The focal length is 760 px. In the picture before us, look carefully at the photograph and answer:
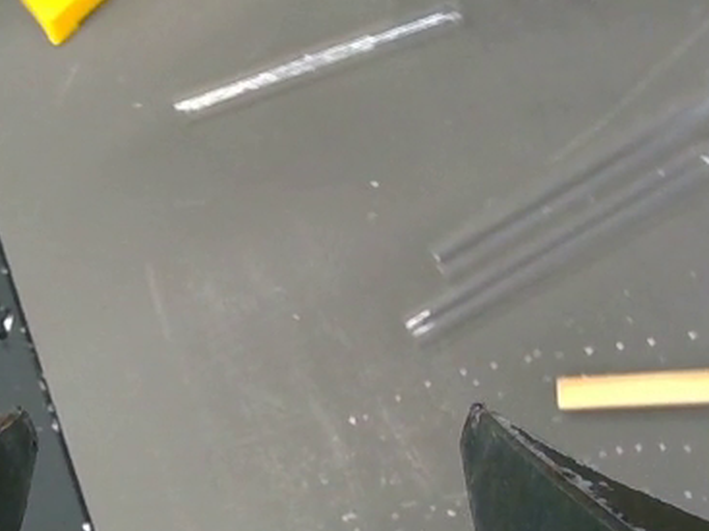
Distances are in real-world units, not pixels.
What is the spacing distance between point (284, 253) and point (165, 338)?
7.1 cm

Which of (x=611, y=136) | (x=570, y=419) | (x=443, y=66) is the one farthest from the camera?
(x=443, y=66)

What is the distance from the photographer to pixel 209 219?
14.82 inches

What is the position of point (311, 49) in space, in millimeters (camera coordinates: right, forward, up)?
(-23, 395, 110)

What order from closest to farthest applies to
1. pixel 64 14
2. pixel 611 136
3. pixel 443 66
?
pixel 611 136 < pixel 443 66 < pixel 64 14

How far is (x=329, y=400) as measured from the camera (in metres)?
0.335

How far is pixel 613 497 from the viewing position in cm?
10.2

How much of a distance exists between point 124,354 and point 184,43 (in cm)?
17.3

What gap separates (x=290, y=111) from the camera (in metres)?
0.387

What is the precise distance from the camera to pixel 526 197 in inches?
13.68

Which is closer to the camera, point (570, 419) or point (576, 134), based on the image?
point (570, 419)

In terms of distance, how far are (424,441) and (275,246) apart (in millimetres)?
116

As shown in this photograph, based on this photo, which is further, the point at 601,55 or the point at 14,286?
the point at 14,286

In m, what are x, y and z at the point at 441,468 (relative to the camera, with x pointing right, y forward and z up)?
(0.036, 0.317, -0.085)

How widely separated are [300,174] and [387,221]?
51mm

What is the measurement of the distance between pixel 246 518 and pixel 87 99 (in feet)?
0.807

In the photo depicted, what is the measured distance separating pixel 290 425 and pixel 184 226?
11.6cm

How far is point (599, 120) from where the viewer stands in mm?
352

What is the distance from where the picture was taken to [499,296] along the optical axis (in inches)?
13.21

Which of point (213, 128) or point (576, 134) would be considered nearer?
point (576, 134)

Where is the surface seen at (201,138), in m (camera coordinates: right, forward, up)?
(-0.079, 0.392, 0.066)

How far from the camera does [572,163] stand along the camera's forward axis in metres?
0.349

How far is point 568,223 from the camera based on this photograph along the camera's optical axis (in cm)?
34.0
